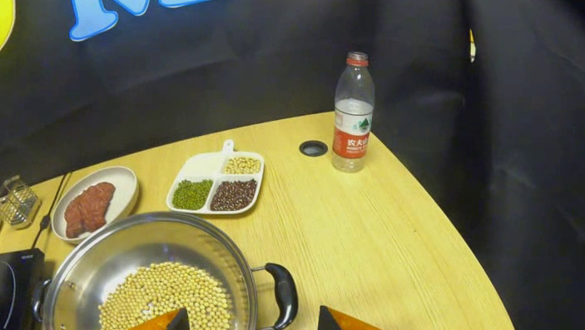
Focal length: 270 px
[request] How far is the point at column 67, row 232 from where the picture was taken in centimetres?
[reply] 34.6 centimeters
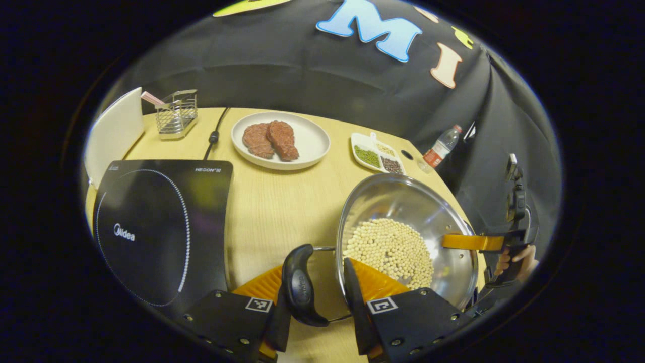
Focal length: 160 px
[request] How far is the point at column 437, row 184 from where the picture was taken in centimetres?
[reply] 48.3 centimeters
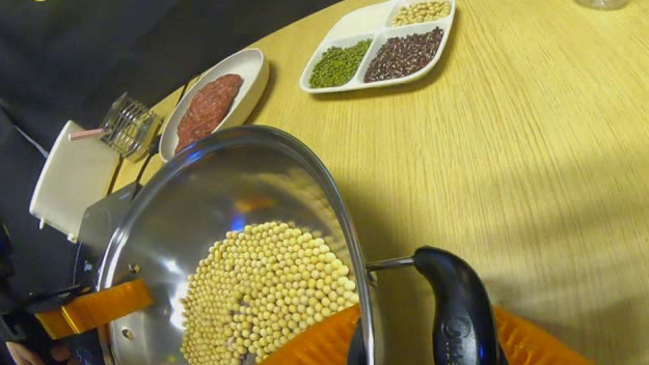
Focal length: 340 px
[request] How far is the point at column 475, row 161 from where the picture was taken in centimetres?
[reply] 19.5 centimeters
